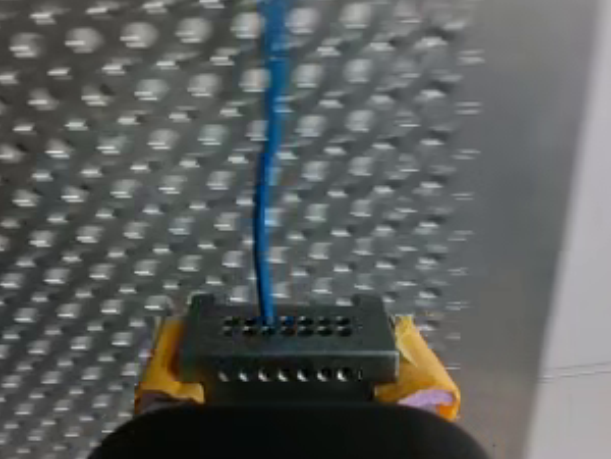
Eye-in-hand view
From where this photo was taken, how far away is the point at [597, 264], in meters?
0.301m.
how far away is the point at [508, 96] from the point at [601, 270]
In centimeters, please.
10.9cm.
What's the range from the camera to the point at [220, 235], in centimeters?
27.0cm.
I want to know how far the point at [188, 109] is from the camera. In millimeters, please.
239mm.
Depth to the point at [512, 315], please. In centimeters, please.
31.0cm.
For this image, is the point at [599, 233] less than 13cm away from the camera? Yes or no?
No.
